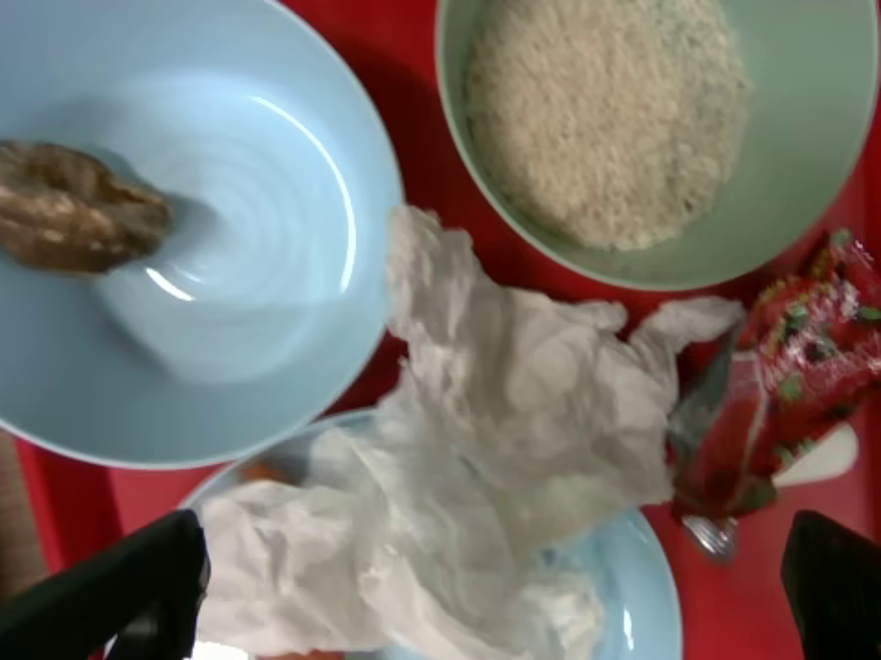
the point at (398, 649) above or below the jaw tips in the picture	Below
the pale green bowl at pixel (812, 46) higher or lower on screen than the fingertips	Higher
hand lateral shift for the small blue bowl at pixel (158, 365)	Left: 11cm
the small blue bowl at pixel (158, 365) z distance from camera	18cm
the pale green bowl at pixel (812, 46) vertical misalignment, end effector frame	Up: 7cm
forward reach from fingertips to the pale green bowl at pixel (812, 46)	12cm
